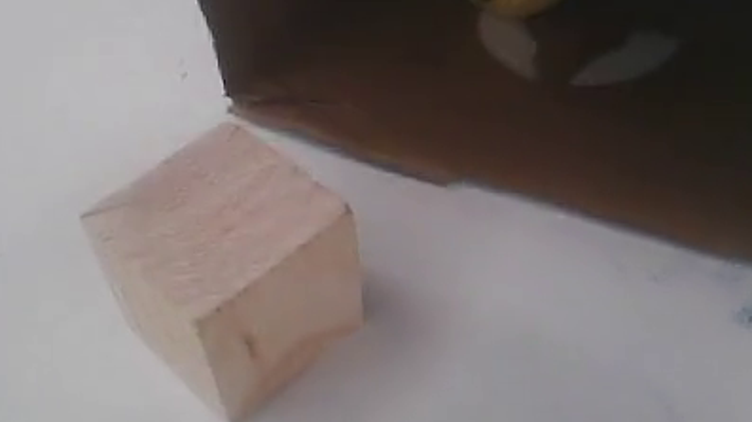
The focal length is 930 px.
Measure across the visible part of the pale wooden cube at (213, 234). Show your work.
Actual span ≈ 8.3 cm
Edges: (157, 165), (315, 359)
Apparent span = √((315 - 157)² + (359 - 165)²) = 250 px
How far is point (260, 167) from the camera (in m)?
0.30
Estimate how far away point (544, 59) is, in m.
0.40
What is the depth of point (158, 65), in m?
0.43
